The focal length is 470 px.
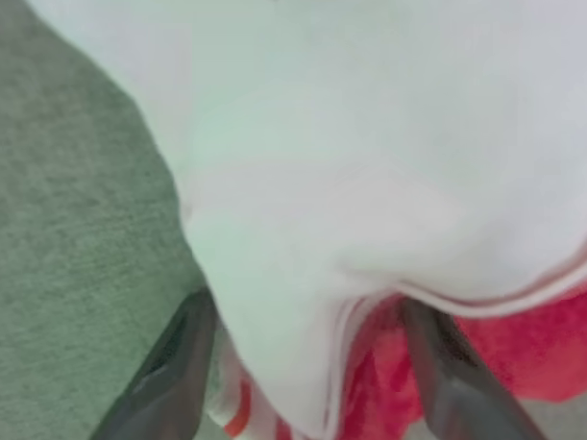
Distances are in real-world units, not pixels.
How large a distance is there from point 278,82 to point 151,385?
0.051m

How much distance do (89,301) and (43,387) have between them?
0.080ft

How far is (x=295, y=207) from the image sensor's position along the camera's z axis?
3.09 inches

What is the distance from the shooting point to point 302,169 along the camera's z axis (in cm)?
7.6

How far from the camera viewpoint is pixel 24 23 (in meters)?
0.068

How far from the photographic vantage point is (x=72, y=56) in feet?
0.227

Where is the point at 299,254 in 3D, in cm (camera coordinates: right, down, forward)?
(0.1, 0.6, 8.3)

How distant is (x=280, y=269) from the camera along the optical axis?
0.278 ft

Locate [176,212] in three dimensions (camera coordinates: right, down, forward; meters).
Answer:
(-0.021, -0.001, 0.083)

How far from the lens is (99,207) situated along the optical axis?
0.080 m

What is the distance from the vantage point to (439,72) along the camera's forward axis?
0.233 ft

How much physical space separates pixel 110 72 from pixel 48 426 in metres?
0.077

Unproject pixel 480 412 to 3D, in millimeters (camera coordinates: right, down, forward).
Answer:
(28, 29, 68)

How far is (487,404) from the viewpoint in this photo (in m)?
0.068

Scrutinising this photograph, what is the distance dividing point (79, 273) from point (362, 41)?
0.062 metres

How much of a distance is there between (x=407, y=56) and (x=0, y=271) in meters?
0.077

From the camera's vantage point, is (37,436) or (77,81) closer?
(77,81)

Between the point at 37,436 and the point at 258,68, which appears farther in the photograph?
the point at 37,436

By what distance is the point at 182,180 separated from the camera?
0.078m

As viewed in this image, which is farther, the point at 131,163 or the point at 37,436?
the point at 37,436
